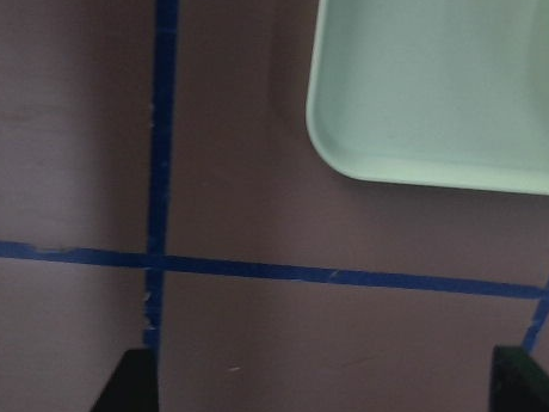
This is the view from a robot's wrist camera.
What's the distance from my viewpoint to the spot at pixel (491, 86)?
about 28.0 centimeters
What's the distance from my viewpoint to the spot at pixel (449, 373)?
about 36.2 centimeters
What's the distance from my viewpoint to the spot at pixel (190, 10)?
about 25.0 centimeters
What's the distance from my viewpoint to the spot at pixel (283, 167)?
about 28.7 centimeters
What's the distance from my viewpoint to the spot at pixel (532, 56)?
about 27.6 centimeters
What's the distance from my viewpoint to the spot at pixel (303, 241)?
about 30.7 centimeters
